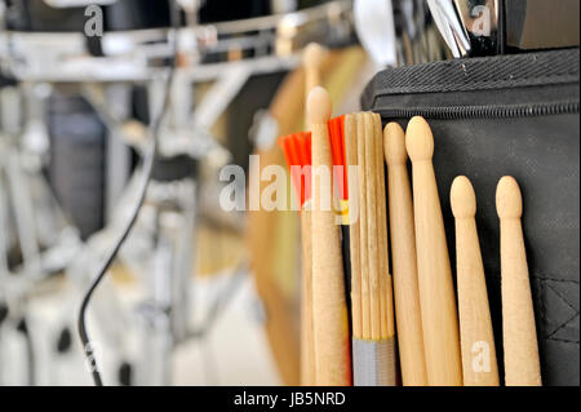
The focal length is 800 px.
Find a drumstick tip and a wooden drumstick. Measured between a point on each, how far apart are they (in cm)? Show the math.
Drumstick tip: pixel (418, 140), depth ~ 30.5 cm
Wooden drumstick: pixel (326, 257), depth ~ 32.2 cm
Gap in the image plane ~ 5.8 cm
Depth gap = 32.2 - 30.5 = 1.7 cm
Straight-line distance = sqrt(gap in the image plane**2 + depth gap**2) = sqrt(5.8**2 + 1.7**2) = 6.0 cm
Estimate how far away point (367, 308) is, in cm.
31.4
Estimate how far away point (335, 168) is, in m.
0.32
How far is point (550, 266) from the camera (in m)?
0.30
